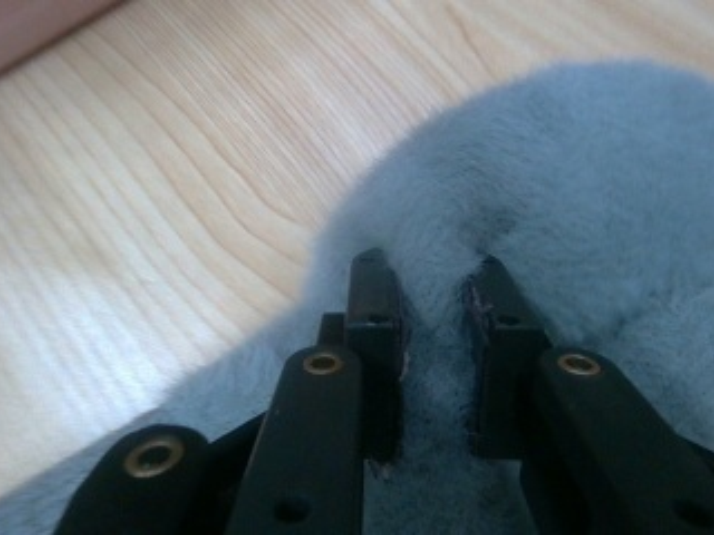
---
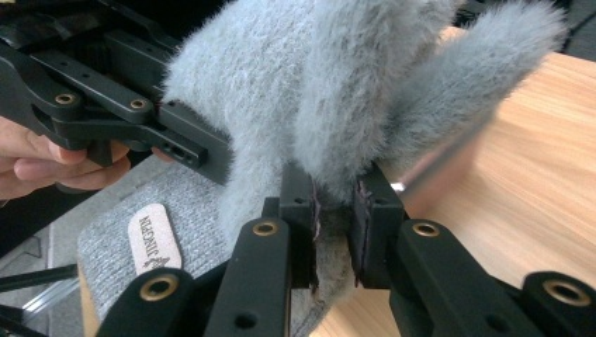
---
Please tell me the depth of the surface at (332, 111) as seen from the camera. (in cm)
Approximately 9.4 centimeters.
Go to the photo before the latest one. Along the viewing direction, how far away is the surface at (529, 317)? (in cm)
Approximately 7.8 centimeters.
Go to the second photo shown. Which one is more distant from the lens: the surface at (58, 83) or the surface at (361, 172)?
The surface at (58, 83).
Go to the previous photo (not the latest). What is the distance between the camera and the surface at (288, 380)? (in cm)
Approximately 6.8 centimeters.
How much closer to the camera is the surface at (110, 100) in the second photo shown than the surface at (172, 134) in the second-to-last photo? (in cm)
5.0 centimeters.
